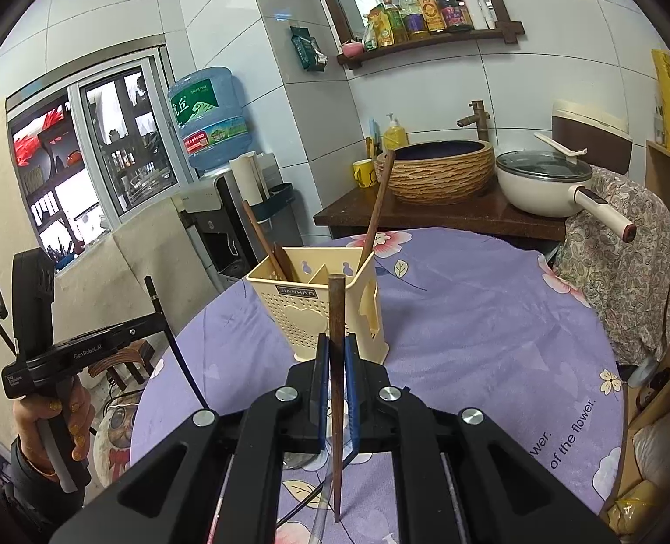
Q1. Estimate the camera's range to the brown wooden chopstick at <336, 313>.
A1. 11.1cm

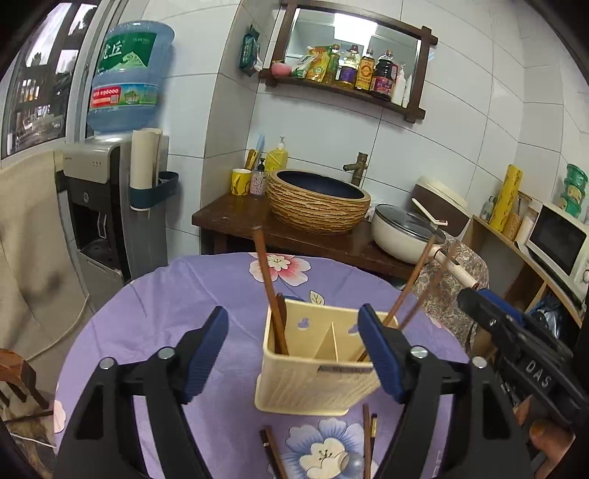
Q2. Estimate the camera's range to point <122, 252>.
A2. 58.7cm

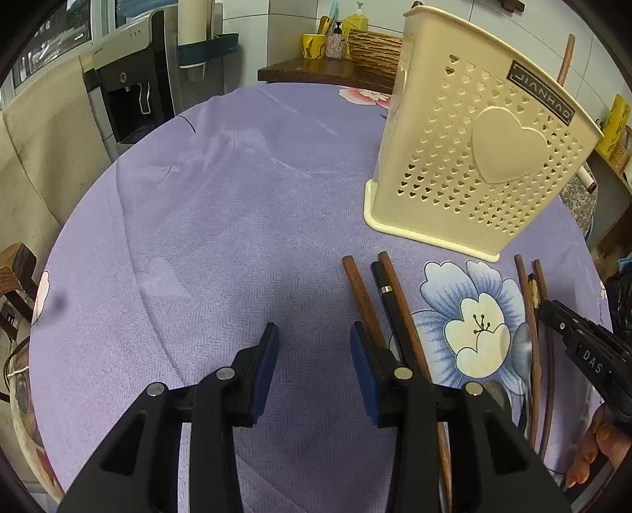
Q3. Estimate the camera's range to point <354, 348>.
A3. 10.8cm

